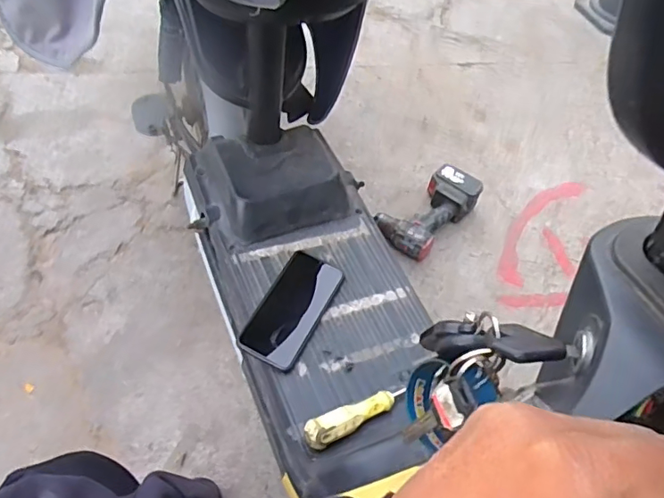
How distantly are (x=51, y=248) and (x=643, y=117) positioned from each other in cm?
112.6

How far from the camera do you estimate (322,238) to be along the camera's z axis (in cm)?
75.1

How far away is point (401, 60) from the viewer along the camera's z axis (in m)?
1.57

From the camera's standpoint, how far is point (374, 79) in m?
1.50

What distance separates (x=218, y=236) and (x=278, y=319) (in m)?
0.16

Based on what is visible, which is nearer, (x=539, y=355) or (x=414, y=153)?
(x=539, y=355)

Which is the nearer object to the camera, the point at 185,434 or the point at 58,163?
the point at 185,434

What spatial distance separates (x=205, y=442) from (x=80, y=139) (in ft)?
2.60

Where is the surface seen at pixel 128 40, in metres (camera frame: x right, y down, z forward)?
(-0.570, -0.583, 1.435)

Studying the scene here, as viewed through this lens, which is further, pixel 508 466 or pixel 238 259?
pixel 238 259

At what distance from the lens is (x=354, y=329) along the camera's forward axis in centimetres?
67.4

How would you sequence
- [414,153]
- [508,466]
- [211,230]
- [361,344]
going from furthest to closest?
[414,153] → [211,230] → [361,344] → [508,466]

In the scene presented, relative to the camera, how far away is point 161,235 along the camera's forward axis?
1.10 metres

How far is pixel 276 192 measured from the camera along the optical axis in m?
0.72

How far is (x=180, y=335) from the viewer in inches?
39.20

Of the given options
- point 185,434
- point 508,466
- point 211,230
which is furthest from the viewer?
point 185,434

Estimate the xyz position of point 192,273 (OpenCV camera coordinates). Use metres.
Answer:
(-0.286, 0.050, 1.057)

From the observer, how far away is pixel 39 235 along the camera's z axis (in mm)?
1062

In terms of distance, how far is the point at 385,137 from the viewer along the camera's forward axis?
4.480 ft

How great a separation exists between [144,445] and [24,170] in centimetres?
69.5

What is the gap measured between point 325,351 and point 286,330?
2.13 inches

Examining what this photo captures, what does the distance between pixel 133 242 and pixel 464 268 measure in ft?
2.35

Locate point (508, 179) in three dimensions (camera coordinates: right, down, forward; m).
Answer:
(0.437, -0.172, 1.327)
